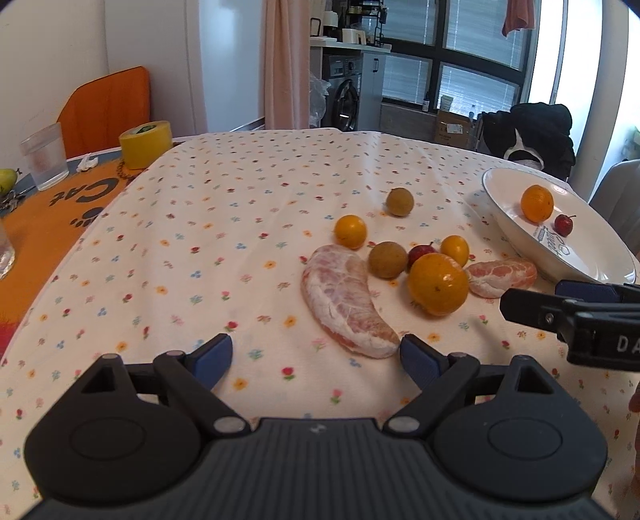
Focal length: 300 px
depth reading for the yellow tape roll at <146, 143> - 33.3 centimeters
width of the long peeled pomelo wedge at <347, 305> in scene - 3.6 centimeters
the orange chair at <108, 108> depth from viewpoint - 70.7 centimeters
